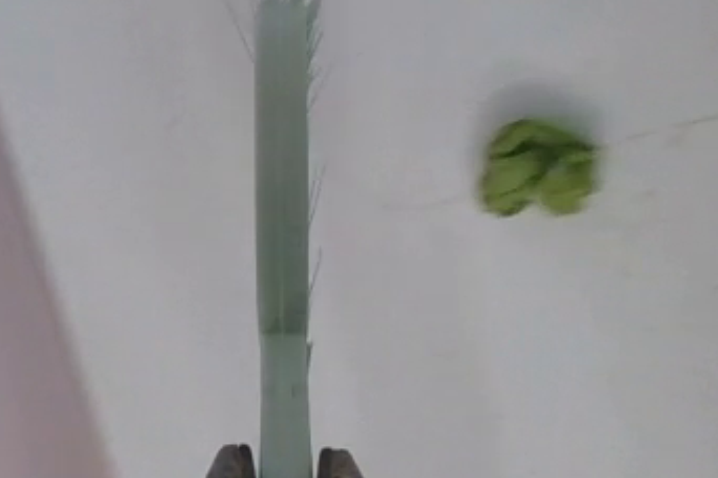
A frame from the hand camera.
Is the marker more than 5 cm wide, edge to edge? I can't find the marker in this picture.
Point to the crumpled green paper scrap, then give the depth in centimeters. (534, 168), 30.5 cm
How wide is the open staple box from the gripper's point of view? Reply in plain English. No open staple box in view, so I can't say.
